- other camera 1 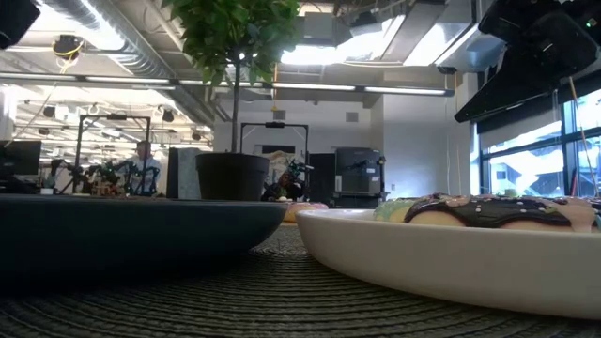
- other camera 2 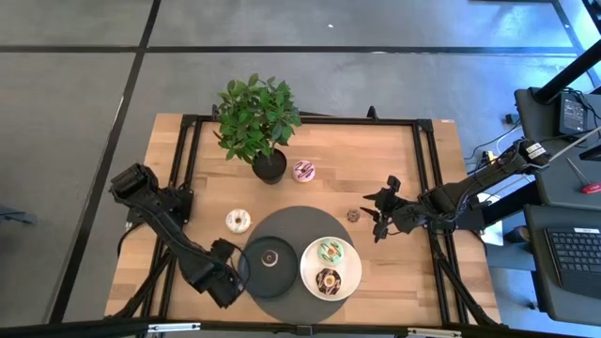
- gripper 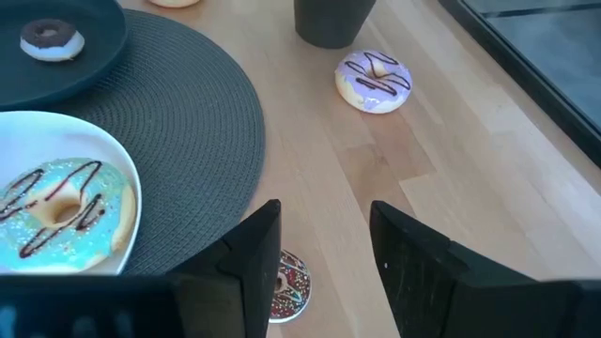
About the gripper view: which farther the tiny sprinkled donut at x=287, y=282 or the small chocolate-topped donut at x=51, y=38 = small chocolate-topped donut
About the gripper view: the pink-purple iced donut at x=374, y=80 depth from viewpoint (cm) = 32
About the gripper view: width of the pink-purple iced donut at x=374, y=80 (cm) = 8
